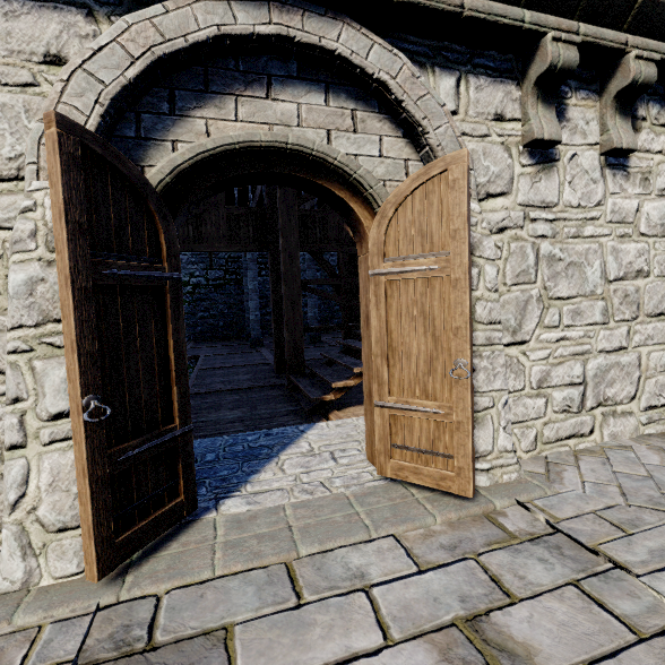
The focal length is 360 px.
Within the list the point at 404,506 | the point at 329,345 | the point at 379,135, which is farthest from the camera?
the point at 329,345

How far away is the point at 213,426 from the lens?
5.21 m

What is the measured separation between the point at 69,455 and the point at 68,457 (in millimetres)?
15

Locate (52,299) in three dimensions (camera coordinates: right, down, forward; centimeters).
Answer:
(-171, -20, 222)

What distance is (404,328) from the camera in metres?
3.03

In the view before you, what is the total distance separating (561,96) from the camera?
11.6ft

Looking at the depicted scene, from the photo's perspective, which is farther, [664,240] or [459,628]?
[664,240]

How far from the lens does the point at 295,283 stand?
6.96m

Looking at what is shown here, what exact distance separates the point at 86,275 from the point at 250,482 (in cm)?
231

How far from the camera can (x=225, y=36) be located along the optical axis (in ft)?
8.28

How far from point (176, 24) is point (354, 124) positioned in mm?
1422

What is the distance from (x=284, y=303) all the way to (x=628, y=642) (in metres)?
6.03

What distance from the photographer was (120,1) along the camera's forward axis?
2.43 metres

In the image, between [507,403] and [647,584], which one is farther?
[507,403]

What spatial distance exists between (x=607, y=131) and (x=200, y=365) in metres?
10.3

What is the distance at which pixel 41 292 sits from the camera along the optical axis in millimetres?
2196

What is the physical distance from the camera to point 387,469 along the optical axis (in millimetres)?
3206

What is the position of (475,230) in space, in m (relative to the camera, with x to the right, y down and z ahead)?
(1.23, -0.88, 3.09)

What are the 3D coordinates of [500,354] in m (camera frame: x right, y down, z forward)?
(1.49, 0.19, 3.20)

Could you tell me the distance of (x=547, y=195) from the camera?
3.57 metres

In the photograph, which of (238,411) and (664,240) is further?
(238,411)

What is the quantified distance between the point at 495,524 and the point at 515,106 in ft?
12.1

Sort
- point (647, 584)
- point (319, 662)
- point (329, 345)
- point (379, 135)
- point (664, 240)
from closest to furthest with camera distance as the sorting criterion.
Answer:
point (319, 662)
point (647, 584)
point (379, 135)
point (664, 240)
point (329, 345)
